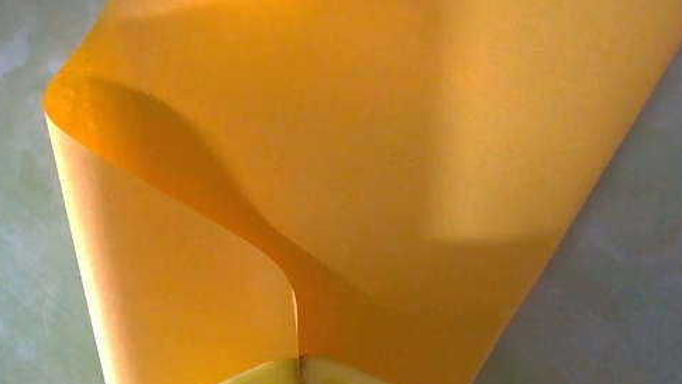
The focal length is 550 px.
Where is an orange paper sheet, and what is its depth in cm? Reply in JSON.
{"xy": [367, 147], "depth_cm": 9.7}
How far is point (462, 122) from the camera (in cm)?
9.2
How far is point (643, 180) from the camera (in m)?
0.086
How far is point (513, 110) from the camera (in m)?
0.089
